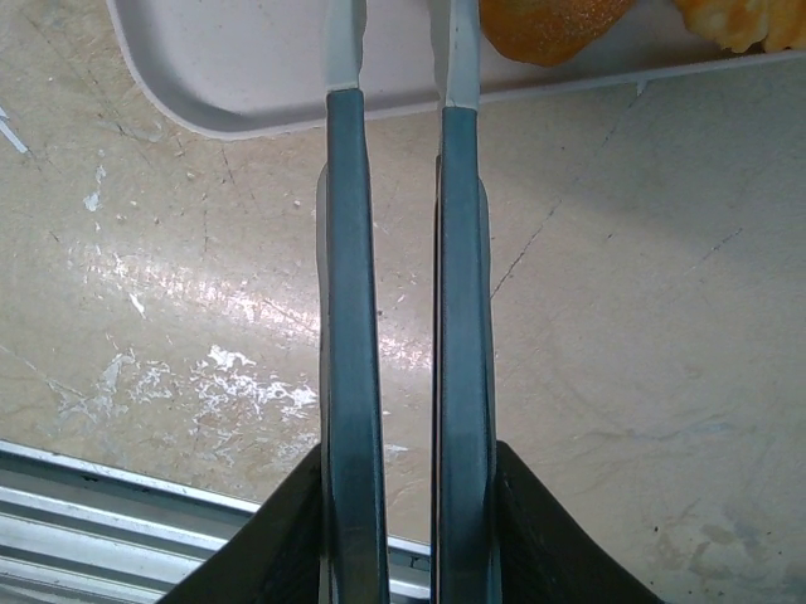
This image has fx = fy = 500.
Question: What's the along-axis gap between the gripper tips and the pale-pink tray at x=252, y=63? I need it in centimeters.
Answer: ~12.3 cm

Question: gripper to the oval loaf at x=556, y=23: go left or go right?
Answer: right

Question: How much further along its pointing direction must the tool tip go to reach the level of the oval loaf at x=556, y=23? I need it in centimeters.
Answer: ~10.3 cm

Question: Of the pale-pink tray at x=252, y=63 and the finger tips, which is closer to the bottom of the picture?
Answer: the finger tips

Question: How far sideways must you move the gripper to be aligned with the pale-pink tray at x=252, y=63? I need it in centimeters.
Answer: left 5.7 cm

